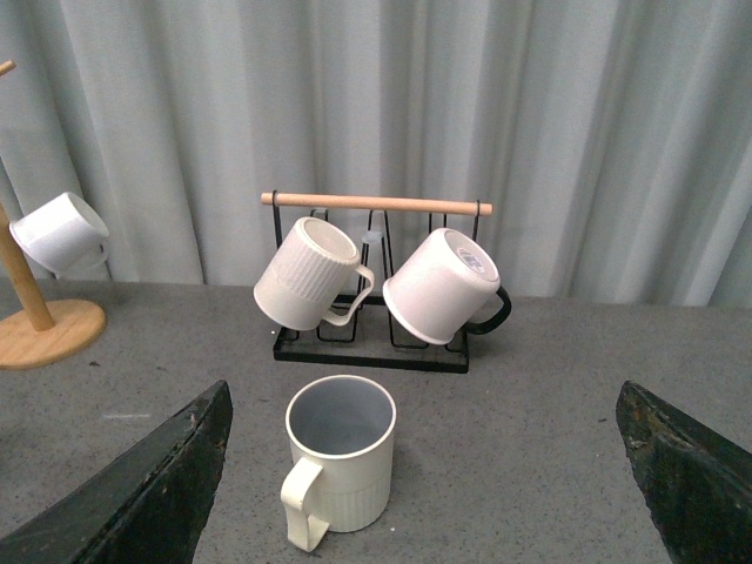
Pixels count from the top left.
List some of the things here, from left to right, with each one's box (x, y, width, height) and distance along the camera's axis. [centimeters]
1. wooden mug tree: [0, 203, 106, 166]; 56.8 cm
2. white mug: [9, 193, 100, 82]; 50.7 cm
3. white mug: [254, 217, 121, 114]; 45.6 cm
4. black dish rack: [262, 190, 230, 184]; 58.1 cm
5. white mug: [281, 375, 115, 176]; 41.5 cm
6. white mug: [383, 228, 128, 116]; 45.4 cm

